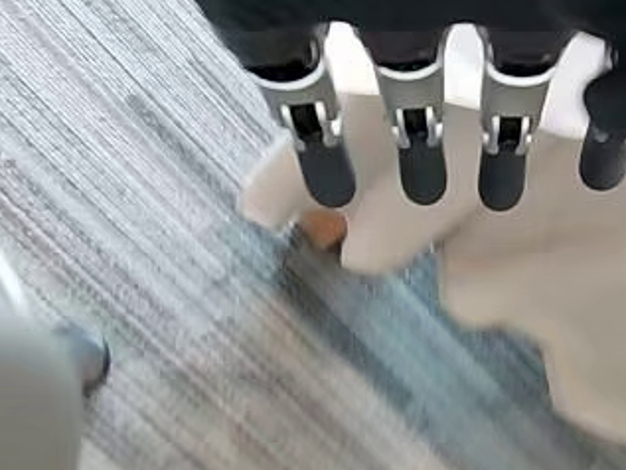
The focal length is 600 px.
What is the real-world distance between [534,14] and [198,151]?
54.7cm

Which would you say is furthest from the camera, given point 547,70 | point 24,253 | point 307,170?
point 24,253

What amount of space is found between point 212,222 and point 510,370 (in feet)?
1.134

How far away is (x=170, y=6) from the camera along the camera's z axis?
618 mm

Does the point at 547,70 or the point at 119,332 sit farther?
the point at 119,332

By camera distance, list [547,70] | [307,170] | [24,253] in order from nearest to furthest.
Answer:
[547,70], [307,170], [24,253]

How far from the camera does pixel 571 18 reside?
0.206 ft

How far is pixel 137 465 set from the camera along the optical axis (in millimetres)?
570

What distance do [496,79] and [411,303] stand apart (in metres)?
0.504

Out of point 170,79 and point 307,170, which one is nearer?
point 307,170

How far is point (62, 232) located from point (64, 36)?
0.580 ft

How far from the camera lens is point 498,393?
61.6 centimetres

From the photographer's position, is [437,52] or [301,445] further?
[301,445]

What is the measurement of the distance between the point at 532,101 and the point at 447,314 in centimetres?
51.1

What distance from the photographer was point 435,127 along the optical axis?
0.153m

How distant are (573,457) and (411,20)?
0.656 meters

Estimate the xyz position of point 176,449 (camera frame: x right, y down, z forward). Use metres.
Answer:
(-0.117, 0.193, 0.576)

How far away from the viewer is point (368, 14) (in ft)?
0.279

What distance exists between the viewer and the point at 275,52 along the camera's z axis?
0.374 ft

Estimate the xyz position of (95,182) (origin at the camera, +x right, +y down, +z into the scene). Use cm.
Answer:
(-18.8, -4.7, 59.3)

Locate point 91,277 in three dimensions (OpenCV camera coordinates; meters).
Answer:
(-0.188, 0.038, 0.584)

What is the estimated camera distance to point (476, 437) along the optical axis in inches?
23.92

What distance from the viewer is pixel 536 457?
61.0cm
